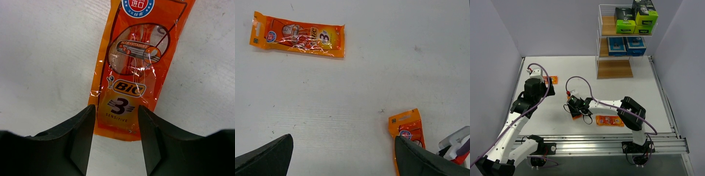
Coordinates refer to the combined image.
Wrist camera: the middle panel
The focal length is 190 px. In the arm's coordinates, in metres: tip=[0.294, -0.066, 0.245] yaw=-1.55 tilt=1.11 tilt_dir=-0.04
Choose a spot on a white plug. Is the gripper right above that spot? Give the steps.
White plug: at (454, 140)
Going straight down, the gripper lands at: (335, 151)
Error right in the picture ≈ 0.127 m
Error up in the picture ≈ 0.006 m
Picture right, in the arm's axes = (cos(yaw), sin(yaw)) = (cos(-1.55), sin(-1.55)) = (0.021, -1.000)
Picture up, in the arm's axes = (-sin(yaw), cos(yaw)) = (1.000, 0.021)
Move = error right × picture right + error up × picture up = 0.127 × (0.021, -1.000) + 0.006 × (1.000, 0.021) = (0.009, -0.127) m
Target = tip + move = (0.294, -0.066) + (0.009, -0.127) = (0.303, -0.193) m
Distance to move = √(0.009² + (-0.127)²) = 0.127 m
Lined up (within 0.02 m)? 0.127 ≥ 0.02, so no
